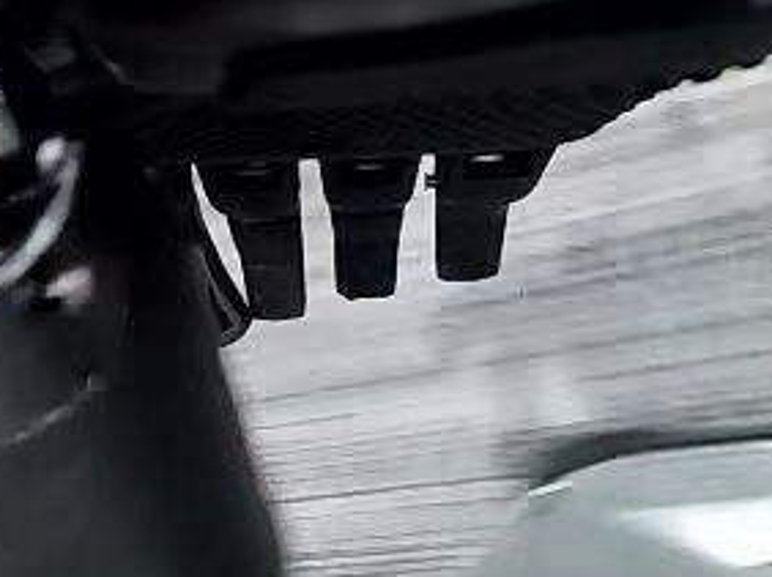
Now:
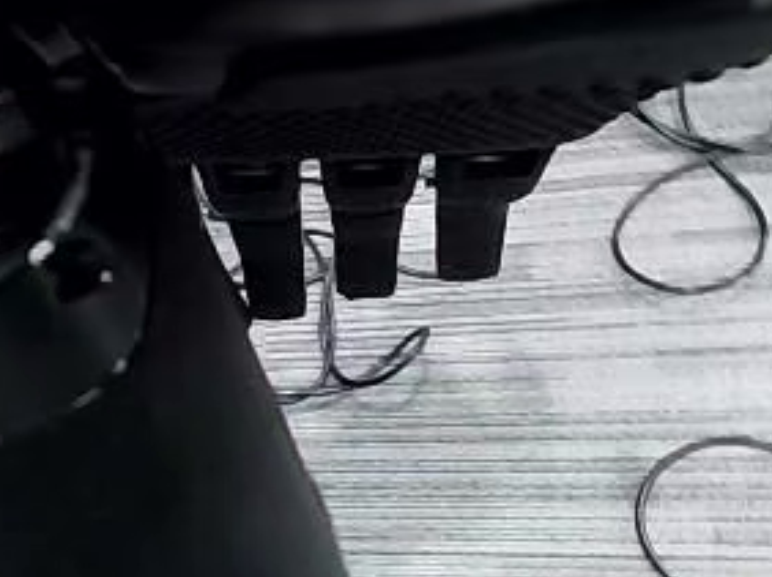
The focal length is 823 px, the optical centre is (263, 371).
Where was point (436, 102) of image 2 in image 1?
on the gripper
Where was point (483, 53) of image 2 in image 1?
on the gripper
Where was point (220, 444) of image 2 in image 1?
on the gripper
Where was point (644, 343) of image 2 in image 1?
hidden
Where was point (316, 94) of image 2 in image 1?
on the gripper
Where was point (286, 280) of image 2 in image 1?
on the gripper
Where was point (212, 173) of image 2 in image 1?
on the gripper
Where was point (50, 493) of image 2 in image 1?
on the gripper
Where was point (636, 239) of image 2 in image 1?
out of view
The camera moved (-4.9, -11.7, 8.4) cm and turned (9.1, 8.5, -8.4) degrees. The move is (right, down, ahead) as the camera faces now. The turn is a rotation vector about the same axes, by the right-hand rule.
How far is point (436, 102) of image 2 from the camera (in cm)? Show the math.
In image 1: it moves with the camera, so can't triangulate
Estimated depth ~ 6.2 cm
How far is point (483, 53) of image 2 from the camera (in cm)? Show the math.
In image 1: it moves with the camera, so can't triangulate
Estimated depth ~ 5.3 cm
